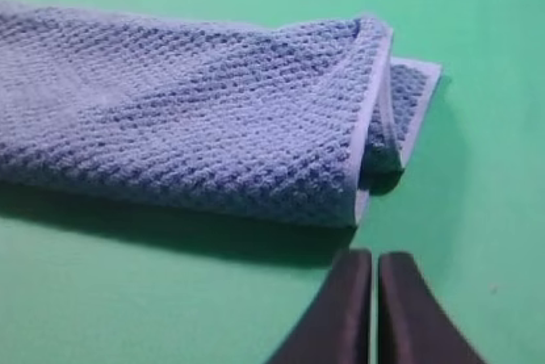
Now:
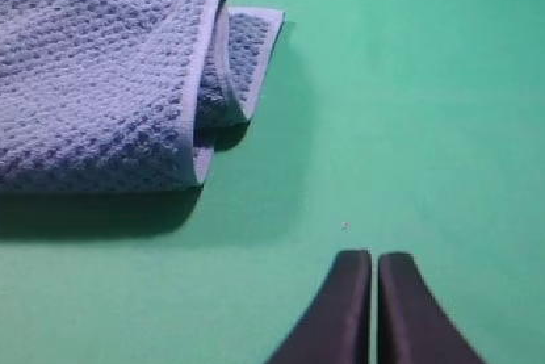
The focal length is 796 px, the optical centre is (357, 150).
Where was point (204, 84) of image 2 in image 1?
[370, 131]
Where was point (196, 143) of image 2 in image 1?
[358, 186]
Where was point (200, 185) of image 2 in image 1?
[356, 226]
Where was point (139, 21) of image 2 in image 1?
[313, 64]
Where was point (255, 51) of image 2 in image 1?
[413, 103]
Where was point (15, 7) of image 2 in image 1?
[208, 40]
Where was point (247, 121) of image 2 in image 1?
[402, 170]
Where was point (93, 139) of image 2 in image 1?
[270, 170]
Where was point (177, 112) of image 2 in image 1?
[347, 155]
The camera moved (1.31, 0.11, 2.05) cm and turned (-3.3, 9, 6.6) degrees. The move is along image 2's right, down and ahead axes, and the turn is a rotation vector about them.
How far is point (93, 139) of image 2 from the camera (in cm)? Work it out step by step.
Match in image 1: (270, 170)
Lens distortion: small
Corrected for the turn = (270, 170) rotated by (3.3, -9, -6.6) degrees = (141, 142)
Disparity in x = 141 - 93 = 48 px
Pixels from centre = 141 - 357 = -216 px
Depth = (focal length × move right - pixels from centre × move ahead) / disparity = (796 × 1.31 - (-216) × 2.05) / 48 = (1042.76 - (-442.8)) / 48 = 1485.56 / 48 = 30.9 cm
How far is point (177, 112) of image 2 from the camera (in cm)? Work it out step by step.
Match in image 1: (347, 155)
Lens distortion: small
Corrected for the turn = (347, 155) rotated by (3.3, -9, -6.6) degrees = (219, 117)
Disparity in x = 219 - 177 = 42 px
Pixels from centre = 219 - 357 = -138 px
Depth = (focal length × move right - pixels from centre × move ahead) / disparity = (796 × 1.31 - (-138) × 2.05) / 42 = (1042.76 - (-282.9)) / 42 = 1325.66 / 42 = 31.6 cm
